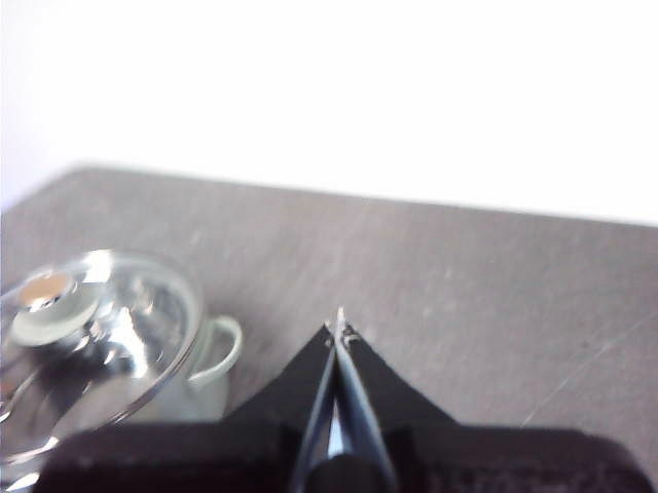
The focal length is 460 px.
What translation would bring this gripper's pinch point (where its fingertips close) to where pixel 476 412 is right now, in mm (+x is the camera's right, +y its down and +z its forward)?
(143, 146, 344)

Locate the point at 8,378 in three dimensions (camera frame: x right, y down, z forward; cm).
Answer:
(-31.8, 12.9, 44.8)

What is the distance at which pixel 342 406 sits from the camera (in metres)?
0.111

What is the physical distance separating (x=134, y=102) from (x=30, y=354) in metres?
0.604

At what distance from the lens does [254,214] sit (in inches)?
31.94

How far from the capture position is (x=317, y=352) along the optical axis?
0.107m

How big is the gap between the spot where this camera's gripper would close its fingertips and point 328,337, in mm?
18

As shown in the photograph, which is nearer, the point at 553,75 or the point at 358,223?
the point at 553,75

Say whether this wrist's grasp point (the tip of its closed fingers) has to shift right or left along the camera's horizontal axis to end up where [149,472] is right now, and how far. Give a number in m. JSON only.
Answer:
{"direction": "left", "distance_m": 0.021}

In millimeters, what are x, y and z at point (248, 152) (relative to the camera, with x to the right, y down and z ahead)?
(-172, -179, 896)

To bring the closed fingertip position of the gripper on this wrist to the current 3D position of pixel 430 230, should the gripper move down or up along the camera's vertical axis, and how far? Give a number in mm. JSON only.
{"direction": "up", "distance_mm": 49}

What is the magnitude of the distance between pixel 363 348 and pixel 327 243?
61.8 centimetres

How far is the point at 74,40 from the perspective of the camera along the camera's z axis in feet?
2.848

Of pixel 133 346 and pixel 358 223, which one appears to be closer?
pixel 133 346

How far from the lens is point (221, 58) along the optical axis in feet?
2.619

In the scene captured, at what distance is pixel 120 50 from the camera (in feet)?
2.794

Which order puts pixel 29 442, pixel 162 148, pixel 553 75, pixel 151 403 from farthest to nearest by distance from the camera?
pixel 162 148
pixel 553 75
pixel 29 442
pixel 151 403

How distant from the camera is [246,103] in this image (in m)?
0.835

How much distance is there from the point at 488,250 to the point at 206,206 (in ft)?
1.618

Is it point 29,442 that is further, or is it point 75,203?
point 75,203

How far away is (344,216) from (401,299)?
0.728 ft

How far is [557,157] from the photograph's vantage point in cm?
70.5

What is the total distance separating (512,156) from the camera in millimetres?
728

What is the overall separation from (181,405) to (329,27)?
1.881 feet

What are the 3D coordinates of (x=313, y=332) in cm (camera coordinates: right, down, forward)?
(-3.1, 11.0, 58.4)

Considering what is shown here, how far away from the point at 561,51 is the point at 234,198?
1.871 feet

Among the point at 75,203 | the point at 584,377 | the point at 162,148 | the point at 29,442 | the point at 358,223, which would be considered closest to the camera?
the point at 29,442
